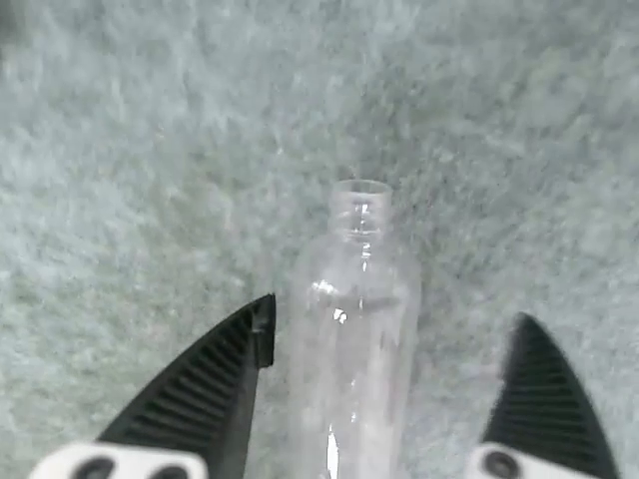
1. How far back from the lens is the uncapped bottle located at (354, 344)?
Approximately 16.0 centimetres
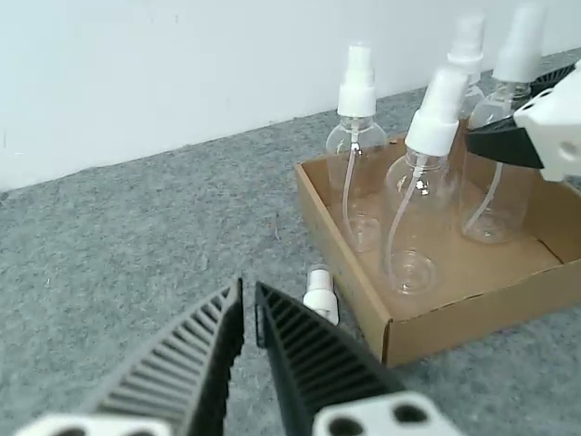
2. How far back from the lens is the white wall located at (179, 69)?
Approximately 41.4 centimetres
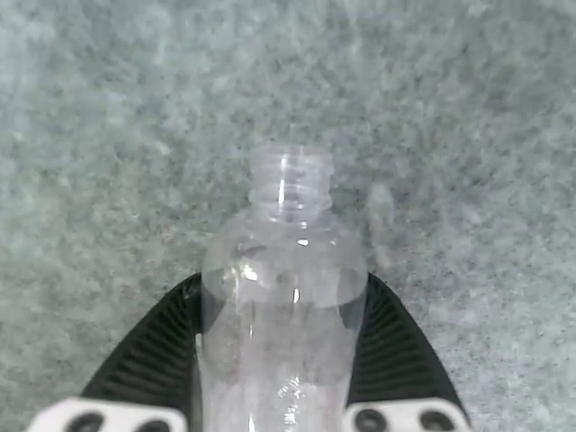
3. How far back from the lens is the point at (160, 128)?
Approximately 11.0 centimetres
